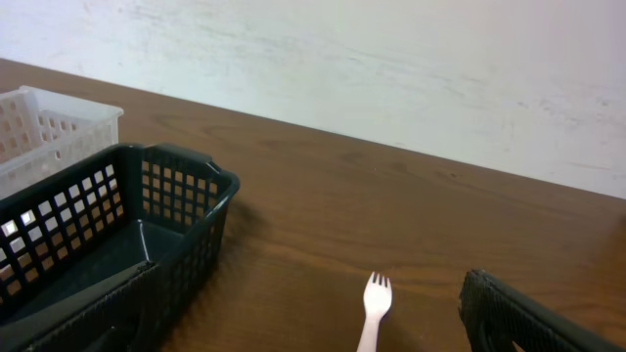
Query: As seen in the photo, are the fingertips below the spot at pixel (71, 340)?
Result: No.
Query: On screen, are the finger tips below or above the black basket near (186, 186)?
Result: Below.
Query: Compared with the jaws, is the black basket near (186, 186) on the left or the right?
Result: Left.
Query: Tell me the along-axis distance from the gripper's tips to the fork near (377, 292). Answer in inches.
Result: Roughly 6.1in.
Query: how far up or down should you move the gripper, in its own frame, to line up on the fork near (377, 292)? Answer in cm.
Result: 15.6cm down.
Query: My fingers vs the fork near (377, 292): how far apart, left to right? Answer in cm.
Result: 6.3cm right.
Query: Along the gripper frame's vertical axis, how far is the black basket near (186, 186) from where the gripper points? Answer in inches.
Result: 2.5in down.
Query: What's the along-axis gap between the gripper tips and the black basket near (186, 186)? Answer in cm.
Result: Roughly 19.4cm.
